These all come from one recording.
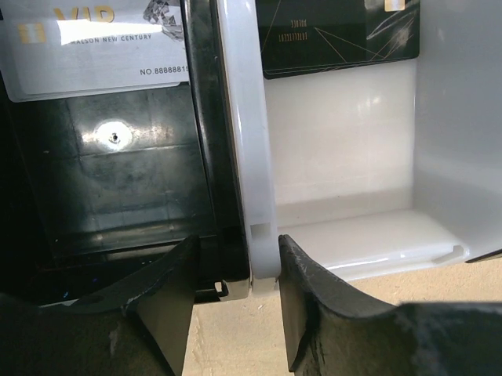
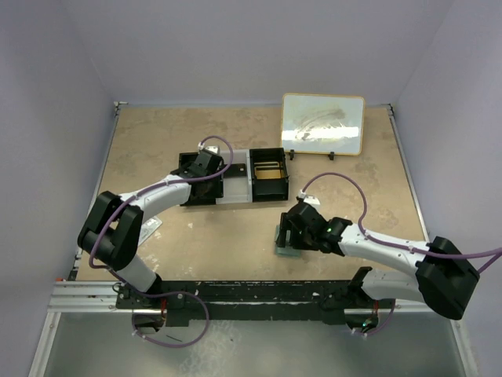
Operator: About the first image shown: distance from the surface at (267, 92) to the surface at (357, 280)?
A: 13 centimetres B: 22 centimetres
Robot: A
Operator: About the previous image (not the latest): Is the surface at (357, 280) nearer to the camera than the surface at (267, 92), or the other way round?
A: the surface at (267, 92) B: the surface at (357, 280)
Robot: A
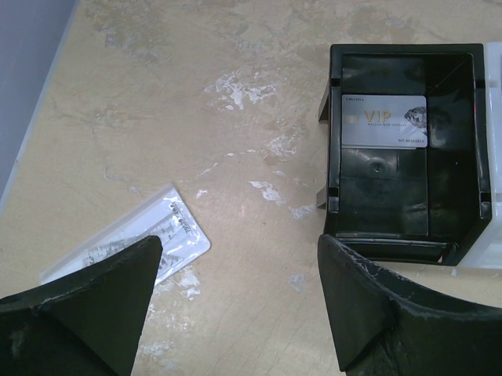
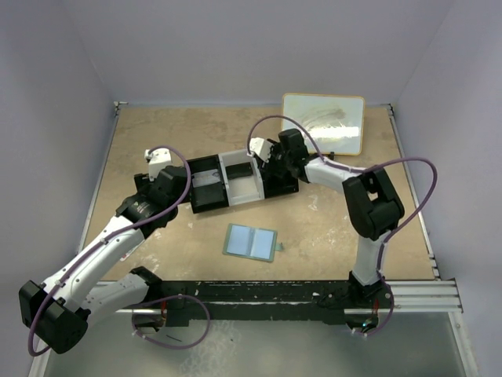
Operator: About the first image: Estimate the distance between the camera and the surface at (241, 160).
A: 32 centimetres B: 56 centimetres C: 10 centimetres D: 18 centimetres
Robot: C
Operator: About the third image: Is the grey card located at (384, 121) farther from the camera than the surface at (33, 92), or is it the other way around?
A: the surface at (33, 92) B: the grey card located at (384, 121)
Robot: A
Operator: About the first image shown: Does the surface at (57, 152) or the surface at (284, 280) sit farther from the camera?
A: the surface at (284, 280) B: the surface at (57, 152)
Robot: B
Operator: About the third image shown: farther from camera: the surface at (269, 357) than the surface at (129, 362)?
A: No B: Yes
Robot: B
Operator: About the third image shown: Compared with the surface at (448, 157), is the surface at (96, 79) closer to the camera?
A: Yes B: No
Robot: B
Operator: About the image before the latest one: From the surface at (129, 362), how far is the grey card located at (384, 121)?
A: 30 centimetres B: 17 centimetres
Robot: A
